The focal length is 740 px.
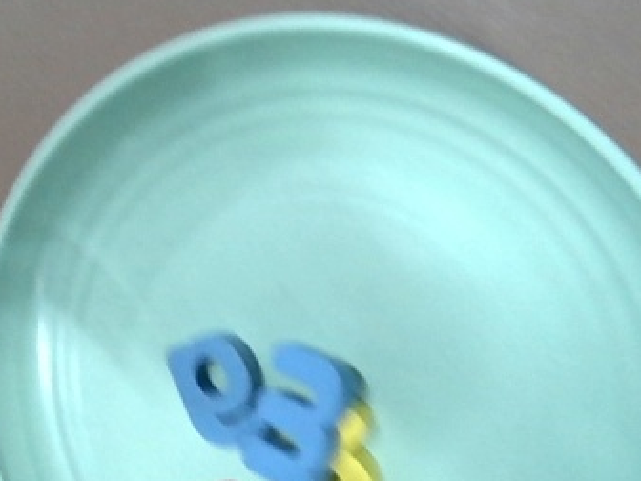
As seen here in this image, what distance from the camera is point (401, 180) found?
0.618 ft

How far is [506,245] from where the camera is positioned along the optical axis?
181 millimetres

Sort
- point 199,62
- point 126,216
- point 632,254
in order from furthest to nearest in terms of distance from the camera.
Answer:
point 126,216 > point 199,62 > point 632,254

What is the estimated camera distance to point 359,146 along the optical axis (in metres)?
0.190

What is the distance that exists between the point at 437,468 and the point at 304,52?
11.0 centimetres

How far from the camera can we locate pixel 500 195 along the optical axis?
0.179 meters

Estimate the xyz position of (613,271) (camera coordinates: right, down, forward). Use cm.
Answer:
(6.3, 0.7, 16.9)

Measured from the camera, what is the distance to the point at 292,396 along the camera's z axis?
0.661 feet

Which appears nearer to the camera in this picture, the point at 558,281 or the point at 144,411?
the point at 558,281

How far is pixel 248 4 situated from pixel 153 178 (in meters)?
0.053

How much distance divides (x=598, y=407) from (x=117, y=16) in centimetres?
16.6

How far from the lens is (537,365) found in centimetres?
18.2

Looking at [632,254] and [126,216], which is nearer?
[632,254]

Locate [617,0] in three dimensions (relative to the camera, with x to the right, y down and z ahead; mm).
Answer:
(64, -52, 177)

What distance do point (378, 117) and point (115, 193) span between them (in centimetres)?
7.8

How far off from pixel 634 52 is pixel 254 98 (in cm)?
8.7

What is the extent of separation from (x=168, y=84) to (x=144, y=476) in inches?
4.68

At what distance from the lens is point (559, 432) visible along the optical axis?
181 millimetres

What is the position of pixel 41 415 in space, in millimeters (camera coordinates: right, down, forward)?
(-89, 55, 223)

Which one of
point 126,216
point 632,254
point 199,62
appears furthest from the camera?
point 126,216

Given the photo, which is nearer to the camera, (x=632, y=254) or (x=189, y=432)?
(x=632, y=254)

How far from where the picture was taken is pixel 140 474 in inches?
8.76

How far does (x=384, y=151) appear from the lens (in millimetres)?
188
